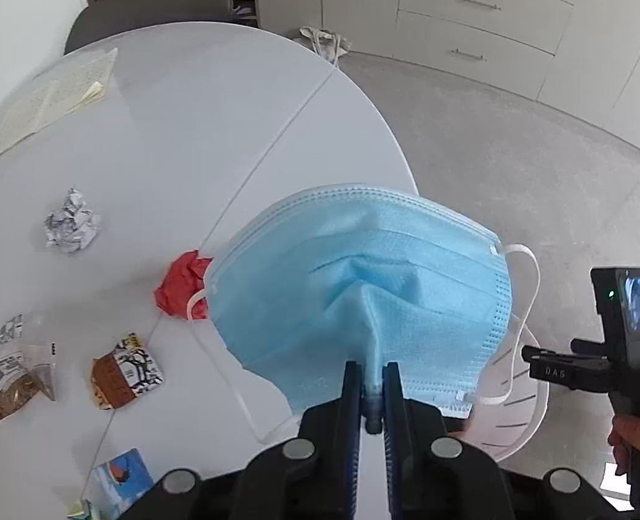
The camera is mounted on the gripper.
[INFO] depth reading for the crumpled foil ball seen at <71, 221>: 33.7cm.
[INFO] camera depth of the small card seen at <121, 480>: 21.4cm.
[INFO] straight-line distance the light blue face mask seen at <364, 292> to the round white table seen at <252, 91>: 44.7cm.
